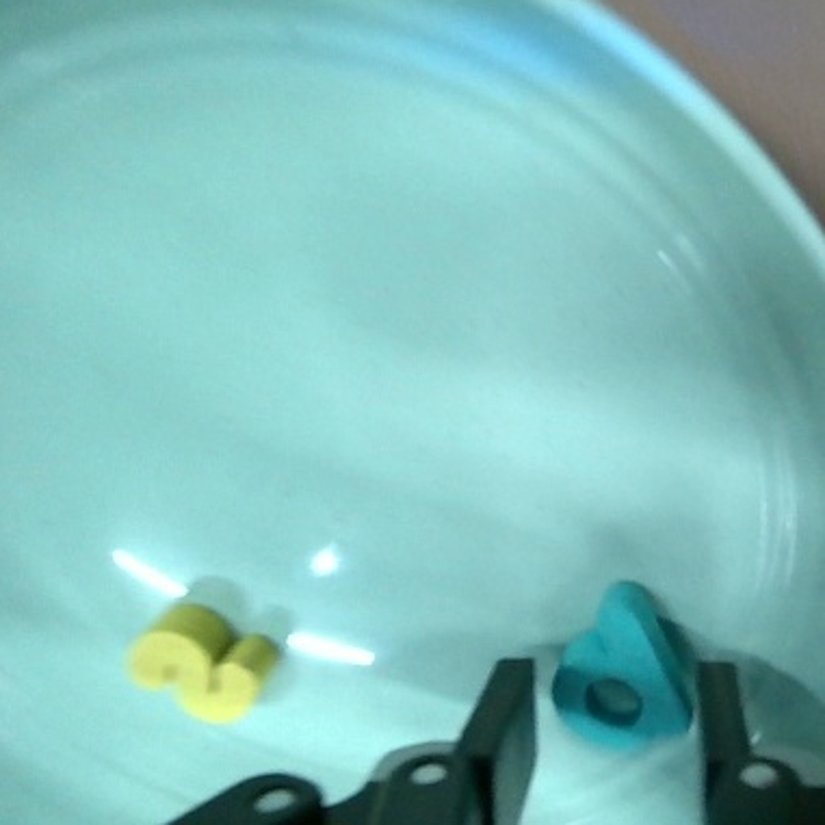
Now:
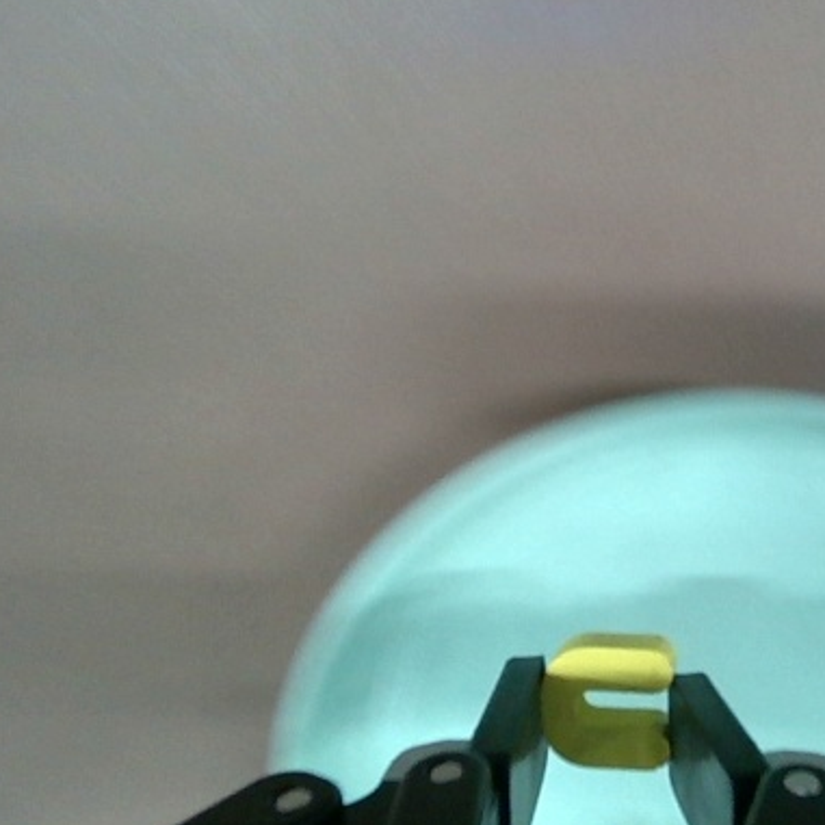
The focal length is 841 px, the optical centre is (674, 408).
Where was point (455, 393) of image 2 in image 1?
out of view
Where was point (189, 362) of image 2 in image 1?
out of view
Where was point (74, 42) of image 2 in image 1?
out of view
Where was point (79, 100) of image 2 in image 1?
out of view
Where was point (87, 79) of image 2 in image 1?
out of view
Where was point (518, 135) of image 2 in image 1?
out of view
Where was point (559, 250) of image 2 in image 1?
out of view
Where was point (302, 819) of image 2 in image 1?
on the gripper
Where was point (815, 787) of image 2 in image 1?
on the gripper
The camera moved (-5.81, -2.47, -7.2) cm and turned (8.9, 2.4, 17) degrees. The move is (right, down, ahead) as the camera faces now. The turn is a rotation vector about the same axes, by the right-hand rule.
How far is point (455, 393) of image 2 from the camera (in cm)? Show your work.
Same point in image 1: out of view, so can't triangulate
Depth by eye: about 18.9 cm
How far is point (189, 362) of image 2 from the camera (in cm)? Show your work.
Same point in image 1: out of view, so can't triangulate
Depth by eye: about 18.0 cm
